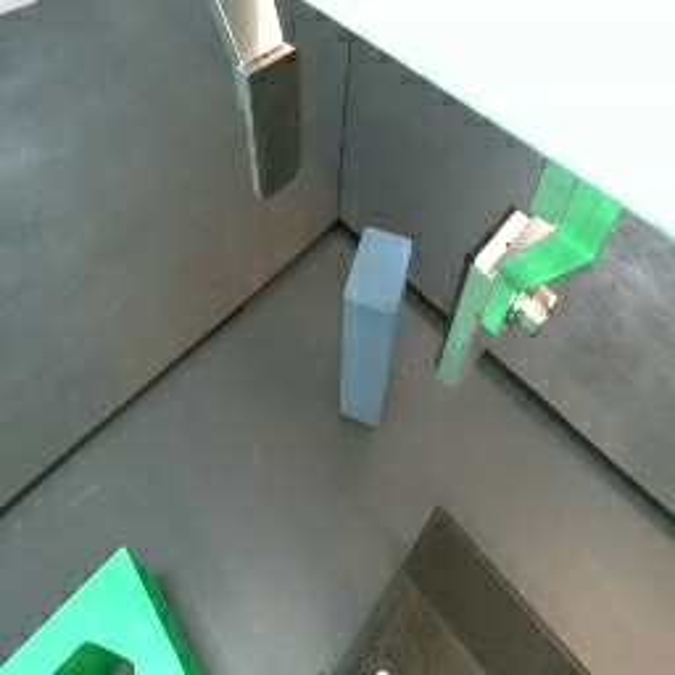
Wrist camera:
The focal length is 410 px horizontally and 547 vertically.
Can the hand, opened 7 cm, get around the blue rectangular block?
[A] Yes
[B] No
A
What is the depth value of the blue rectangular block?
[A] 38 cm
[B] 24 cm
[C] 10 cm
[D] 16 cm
B
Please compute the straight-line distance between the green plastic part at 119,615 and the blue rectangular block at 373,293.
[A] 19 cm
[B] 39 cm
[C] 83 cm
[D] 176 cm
A
